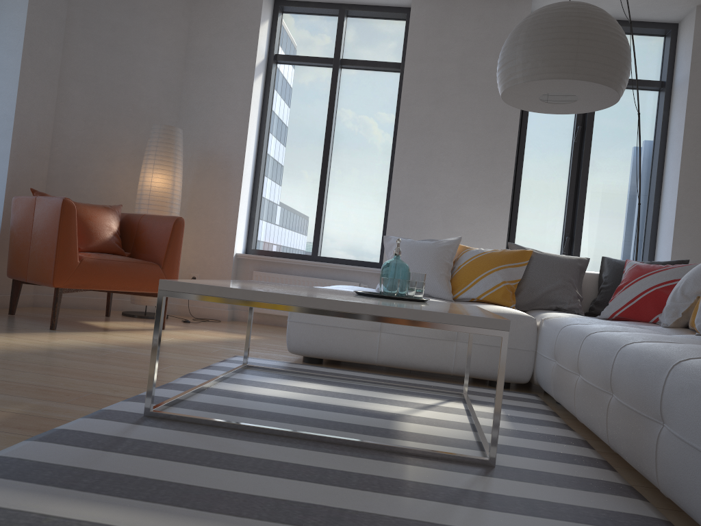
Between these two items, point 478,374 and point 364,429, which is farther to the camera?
point 478,374

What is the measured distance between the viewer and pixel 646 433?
163 centimetres

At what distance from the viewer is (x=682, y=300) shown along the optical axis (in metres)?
2.94

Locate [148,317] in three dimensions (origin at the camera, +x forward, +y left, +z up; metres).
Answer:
(4.78, 1.59, -0.43)

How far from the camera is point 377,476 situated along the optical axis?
1.58 meters

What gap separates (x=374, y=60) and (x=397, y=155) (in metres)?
1.12

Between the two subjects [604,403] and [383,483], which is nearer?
[383,483]

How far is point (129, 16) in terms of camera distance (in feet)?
16.7

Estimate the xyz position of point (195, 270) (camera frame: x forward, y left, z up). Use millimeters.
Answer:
(5329, 1361, -69)

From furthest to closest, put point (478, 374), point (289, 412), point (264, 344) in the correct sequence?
point (264, 344) → point (478, 374) → point (289, 412)

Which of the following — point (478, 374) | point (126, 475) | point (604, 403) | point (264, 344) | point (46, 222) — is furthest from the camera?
point (264, 344)

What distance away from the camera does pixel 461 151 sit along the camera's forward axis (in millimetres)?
5097

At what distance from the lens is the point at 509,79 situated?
109 inches

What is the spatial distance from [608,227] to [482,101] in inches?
63.0

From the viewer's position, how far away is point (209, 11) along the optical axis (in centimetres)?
538

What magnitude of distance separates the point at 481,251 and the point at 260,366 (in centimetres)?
176

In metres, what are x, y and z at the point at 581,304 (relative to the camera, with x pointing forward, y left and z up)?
(4.00, -1.52, -0.27)

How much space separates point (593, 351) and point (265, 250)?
383cm

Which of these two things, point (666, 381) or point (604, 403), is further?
point (604, 403)

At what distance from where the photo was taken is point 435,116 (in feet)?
16.8

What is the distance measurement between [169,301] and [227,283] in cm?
334

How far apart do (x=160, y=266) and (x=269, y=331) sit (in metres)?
1.08

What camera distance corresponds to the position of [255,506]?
1.30 m
